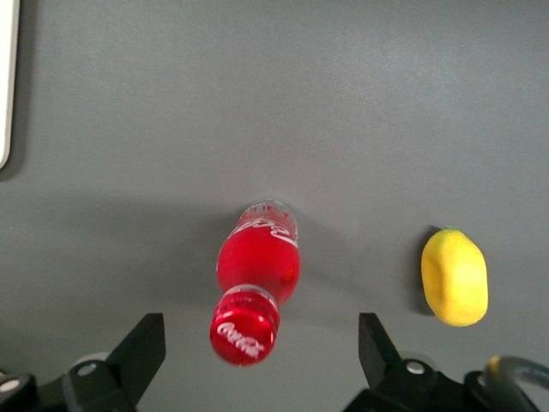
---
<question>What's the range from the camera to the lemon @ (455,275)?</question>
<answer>266 mm</answer>
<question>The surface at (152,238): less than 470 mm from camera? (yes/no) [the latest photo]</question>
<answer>Yes</answer>
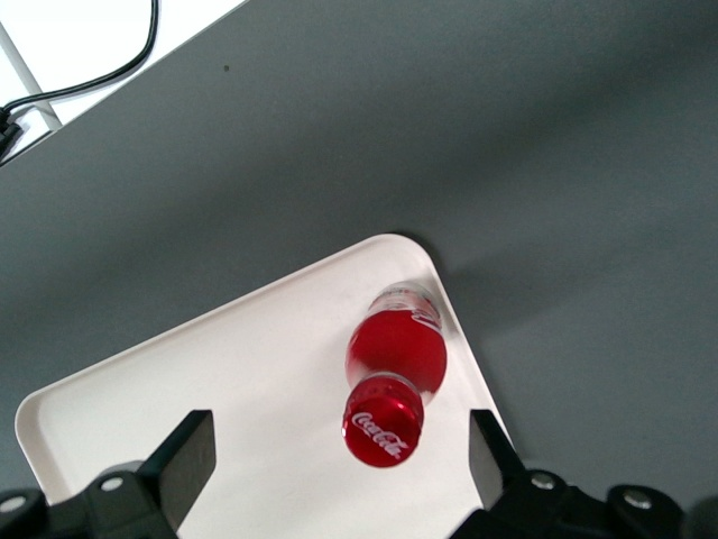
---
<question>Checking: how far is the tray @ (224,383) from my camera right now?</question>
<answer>340 mm</answer>
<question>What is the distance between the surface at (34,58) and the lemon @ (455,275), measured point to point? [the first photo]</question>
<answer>399 mm</answer>
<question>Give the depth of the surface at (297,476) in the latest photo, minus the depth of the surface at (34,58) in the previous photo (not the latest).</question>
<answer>57 mm</answer>
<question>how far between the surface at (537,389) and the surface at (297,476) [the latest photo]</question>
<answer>196 mm</answer>
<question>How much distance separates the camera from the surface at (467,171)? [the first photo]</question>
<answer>296 mm</answer>
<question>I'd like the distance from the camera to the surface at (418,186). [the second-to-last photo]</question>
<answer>298 mm</answer>
